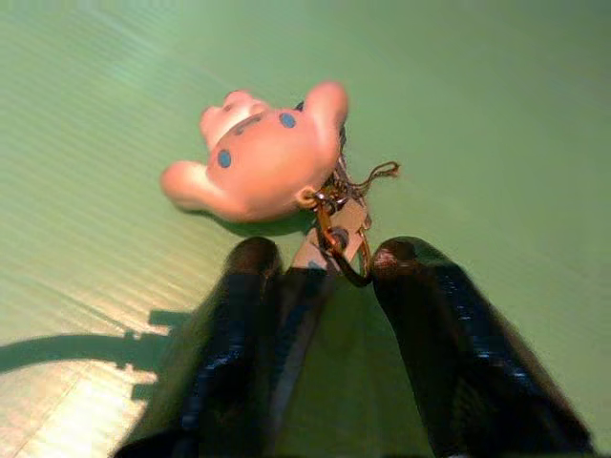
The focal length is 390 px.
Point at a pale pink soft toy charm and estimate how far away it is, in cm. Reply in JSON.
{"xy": [274, 156], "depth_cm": 10.3}
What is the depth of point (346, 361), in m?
0.10
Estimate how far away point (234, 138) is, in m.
0.11
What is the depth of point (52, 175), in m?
0.11
